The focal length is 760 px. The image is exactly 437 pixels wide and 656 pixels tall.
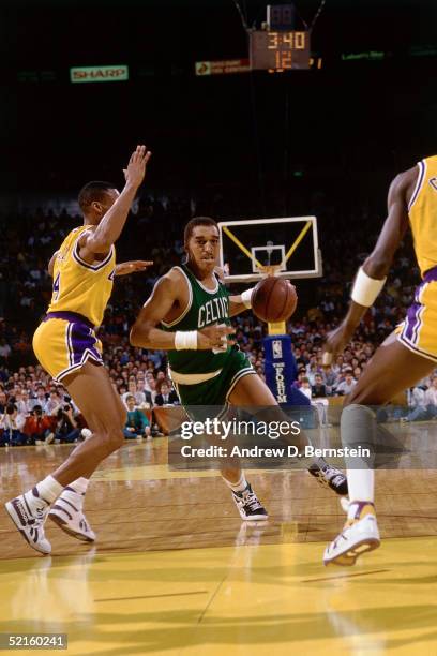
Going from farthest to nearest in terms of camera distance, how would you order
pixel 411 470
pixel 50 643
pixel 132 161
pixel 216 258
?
1. pixel 411 470
2. pixel 216 258
3. pixel 132 161
4. pixel 50 643

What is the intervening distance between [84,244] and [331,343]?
1.74 m

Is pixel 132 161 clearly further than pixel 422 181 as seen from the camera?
Yes

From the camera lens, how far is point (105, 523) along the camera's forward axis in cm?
488

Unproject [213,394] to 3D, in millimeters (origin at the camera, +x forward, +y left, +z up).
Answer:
(4707, 30, -416)

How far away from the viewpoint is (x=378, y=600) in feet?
8.91

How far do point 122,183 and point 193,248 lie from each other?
60.1 ft

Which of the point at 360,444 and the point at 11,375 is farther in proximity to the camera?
the point at 11,375

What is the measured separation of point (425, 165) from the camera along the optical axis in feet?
9.62

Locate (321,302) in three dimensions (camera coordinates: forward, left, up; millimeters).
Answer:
(19438, -2650, 645)

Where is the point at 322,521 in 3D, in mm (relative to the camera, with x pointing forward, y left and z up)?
(4520, -623, -1153)

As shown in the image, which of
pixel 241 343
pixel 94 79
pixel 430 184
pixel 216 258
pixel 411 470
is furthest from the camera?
pixel 94 79

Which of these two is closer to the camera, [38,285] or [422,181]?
[422,181]

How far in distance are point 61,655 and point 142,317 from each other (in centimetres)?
239

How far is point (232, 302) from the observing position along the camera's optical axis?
17.1 feet

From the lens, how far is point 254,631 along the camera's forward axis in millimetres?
2438

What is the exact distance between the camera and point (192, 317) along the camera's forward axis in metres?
4.68

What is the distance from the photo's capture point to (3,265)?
2005cm

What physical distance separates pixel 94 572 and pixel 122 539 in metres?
0.85

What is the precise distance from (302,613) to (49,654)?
0.86m

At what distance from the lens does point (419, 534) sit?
3977 mm

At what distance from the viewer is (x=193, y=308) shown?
4.66 m

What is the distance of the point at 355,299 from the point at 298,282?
1734 cm
